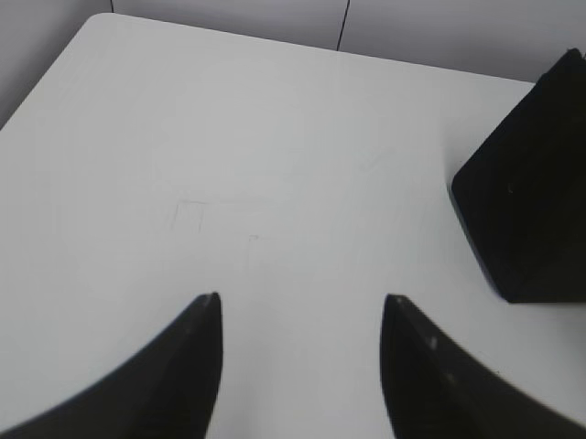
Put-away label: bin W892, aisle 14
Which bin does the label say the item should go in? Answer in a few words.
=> Bin W892
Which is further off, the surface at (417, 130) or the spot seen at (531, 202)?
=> The surface at (417, 130)
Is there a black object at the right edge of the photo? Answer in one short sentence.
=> Yes, there is a black object at the right edge.
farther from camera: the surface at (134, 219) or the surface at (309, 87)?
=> The surface at (309, 87)
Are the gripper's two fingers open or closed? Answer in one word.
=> Open
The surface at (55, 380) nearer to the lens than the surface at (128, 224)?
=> Yes
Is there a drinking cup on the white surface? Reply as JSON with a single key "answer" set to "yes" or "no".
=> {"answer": "no"}
